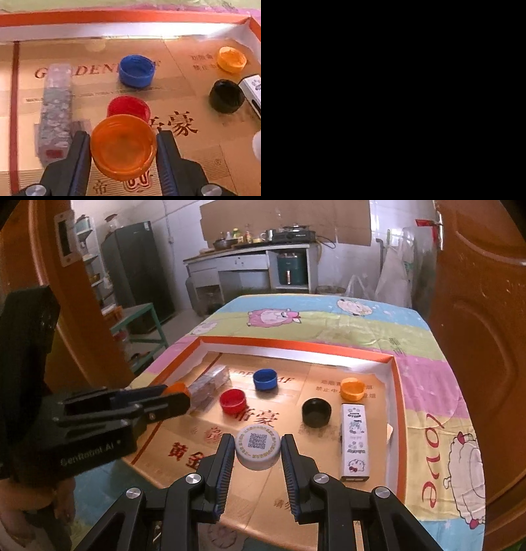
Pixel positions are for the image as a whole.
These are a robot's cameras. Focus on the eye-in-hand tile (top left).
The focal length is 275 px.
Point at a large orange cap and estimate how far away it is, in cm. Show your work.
Pixel: (123, 147)
Edge pixels: (123, 114), (123, 182)
Apparent size = 182 - 114 = 68 px
True size ~ 3.2 cm
Distance from the camera = focal length * true size / apparent size = 275 * 3.2 / 68 = 12.9 cm
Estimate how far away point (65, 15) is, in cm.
24.4
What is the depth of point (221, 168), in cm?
18.3
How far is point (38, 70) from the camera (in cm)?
22.6
